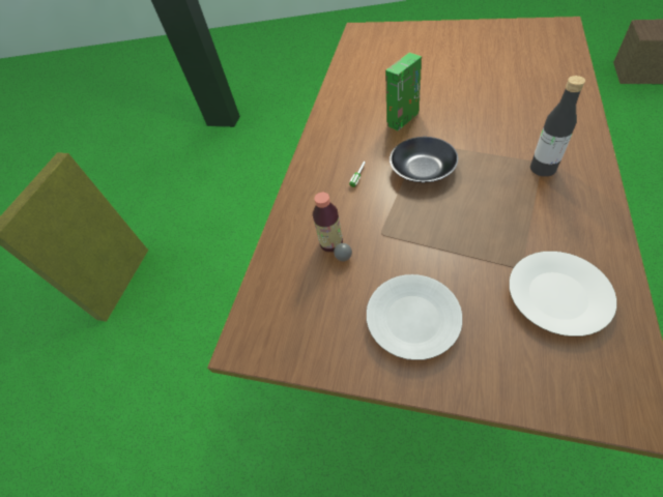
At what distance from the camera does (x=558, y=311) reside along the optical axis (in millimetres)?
764

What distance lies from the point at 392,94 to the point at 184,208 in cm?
171.0

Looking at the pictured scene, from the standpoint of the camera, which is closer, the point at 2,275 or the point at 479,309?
the point at 479,309

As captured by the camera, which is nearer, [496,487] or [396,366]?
[396,366]

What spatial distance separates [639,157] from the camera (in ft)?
7.21

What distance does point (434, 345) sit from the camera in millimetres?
748

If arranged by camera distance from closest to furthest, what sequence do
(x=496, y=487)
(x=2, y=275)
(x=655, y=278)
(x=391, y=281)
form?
(x=391, y=281) → (x=496, y=487) → (x=655, y=278) → (x=2, y=275)

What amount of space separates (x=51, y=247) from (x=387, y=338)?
5.115 feet

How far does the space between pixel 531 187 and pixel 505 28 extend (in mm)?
759

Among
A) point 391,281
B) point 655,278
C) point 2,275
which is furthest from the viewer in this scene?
point 2,275

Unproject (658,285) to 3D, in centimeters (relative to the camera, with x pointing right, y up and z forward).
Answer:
(140.8, -15.8, 175.5)

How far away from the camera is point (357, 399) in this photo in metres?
0.74

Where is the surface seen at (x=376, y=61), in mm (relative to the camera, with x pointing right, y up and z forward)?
(152, 629, 1370)

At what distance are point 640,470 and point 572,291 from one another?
106.2 cm

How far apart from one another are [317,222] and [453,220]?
317mm

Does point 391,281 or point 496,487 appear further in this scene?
point 496,487

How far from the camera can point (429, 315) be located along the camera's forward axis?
793mm

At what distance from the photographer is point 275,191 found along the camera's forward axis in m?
2.41

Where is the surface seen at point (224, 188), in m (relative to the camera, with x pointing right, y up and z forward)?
(-0.652, 0.362, 2.478)

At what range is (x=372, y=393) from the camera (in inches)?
28.43

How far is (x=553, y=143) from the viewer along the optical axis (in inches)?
35.15

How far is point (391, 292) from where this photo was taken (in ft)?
2.71

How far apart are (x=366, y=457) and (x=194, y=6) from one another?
7.920ft
